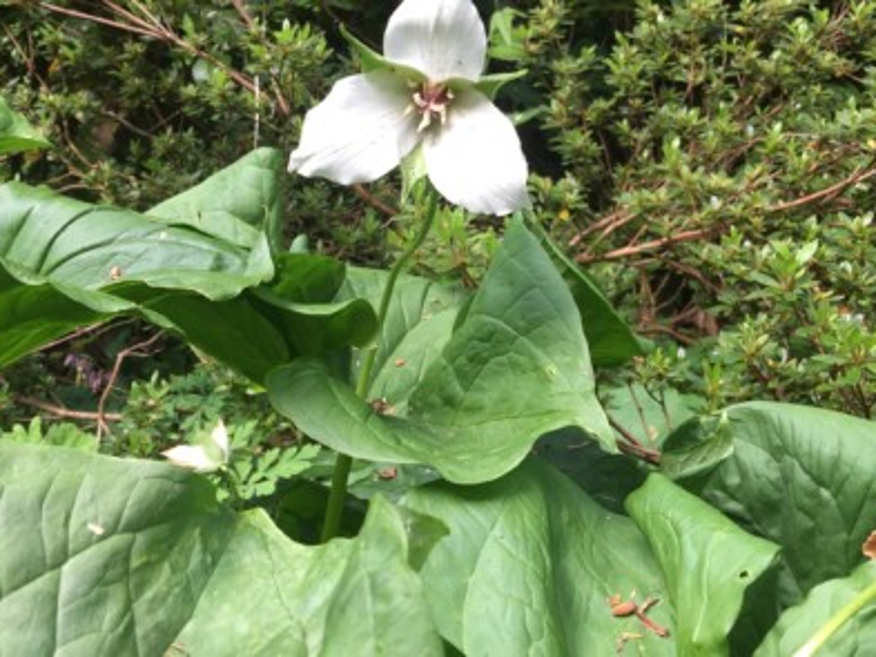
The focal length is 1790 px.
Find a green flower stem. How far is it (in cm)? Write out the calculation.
Position in the image: (371, 368)
Endpoints: (322, 542), (429, 199)
Span in pixels = √((429 − 322)² + (542 − 199)²) = 359 px
Physical span ≈ 12.5 cm
Depth = focal length × physical span / span in pixels = 1790 × 12.5 / 359 = 62.3 cm
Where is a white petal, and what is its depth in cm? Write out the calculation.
Position in the image: (357, 130)
Endpoints: (299, 172), (411, 92)
Span in pixels = √((411 − 299)² + (172 − 92)²) = 138 px
Physical span ≈ 4.4 cm
Depth = focal length × physical span / span in pixels = 1790 × 4.4 / 138 = 57.1 cm
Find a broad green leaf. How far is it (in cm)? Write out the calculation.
Position in the image: (469, 379)
Endpoints: (313, 437), (580, 335)
Span in pixels = √((580 − 313)² + (437 − 335)²) = 286 px
Physical span ≈ 9.6 cm
Depth = focal length × physical span / span in pixels = 1790 × 9.6 / 286 = 60.1 cm
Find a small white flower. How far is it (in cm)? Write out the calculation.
Position in the image: (203, 453)
Endpoints: (172, 462), (228, 442)
Span in pixels = √((228 − 172)² + (462 − 442)²) = 59 px
Physical span ≈ 2.1 cm
Depth = focal length × physical span / span in pixels = 1790 × 2.1 / 59 = 63.7 cm
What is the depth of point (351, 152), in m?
0.577
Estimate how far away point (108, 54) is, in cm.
100.9
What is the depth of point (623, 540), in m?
0.594
